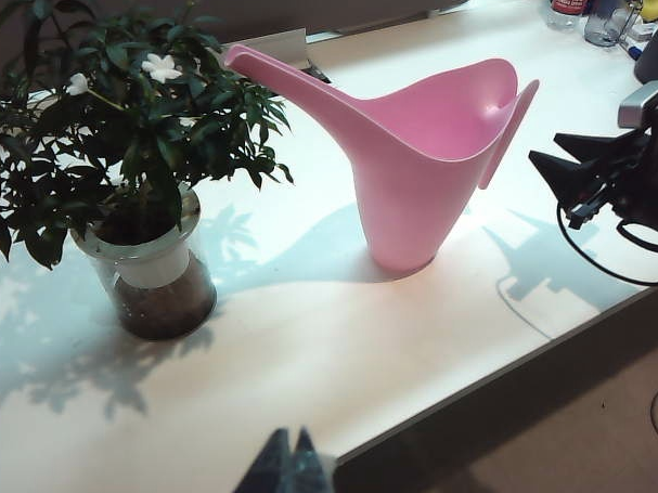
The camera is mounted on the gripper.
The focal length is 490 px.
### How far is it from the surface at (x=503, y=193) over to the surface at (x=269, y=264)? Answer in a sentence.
The actual distance between the surface at (x=503, y=193) and the surface at (x=269, y=264) is close to 346mm.

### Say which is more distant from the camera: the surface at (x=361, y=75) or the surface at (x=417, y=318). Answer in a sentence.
Of the surface at (x=361, y=75) and the surface at (x=417, y=318), the one sitting further away is the surface at (x=361, y=75).

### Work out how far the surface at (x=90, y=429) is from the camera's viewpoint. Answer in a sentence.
The image puts the surface at (x=90, y=429) at a depth of 456mm.

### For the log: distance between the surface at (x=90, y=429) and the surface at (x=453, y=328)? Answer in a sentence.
Taking depth into account, the surface at (x=90, y=429) and the surface at (x=453, y=328) are 373mm apart.

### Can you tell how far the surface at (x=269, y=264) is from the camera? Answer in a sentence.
By my estimate, the surface at (x=269, y=264) is 592mm from the camera.

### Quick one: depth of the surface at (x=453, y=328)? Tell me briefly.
The surface at (x=453, y=328) lies at roughly 539mm from the camera.

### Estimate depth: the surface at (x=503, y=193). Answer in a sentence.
The surface at (x=503, y=193) has a depth from the camera of 689mm.

